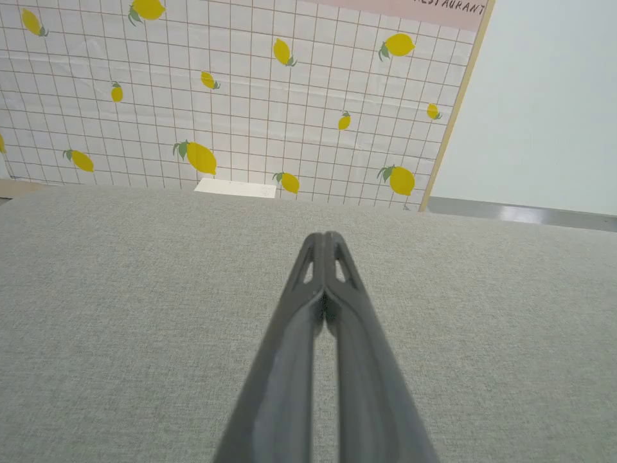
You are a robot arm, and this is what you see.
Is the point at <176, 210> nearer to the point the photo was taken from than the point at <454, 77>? yes
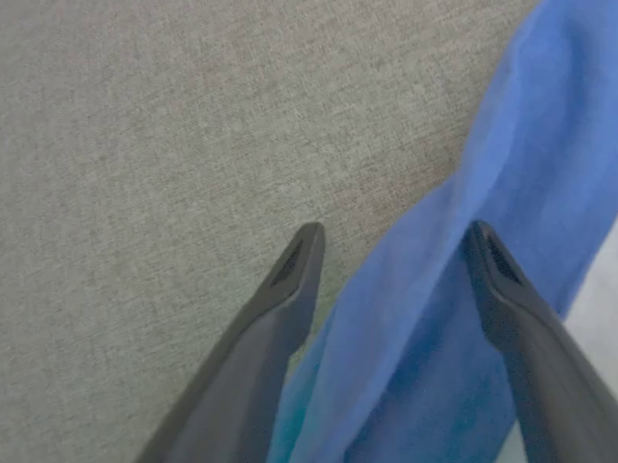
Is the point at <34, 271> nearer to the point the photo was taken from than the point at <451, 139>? no
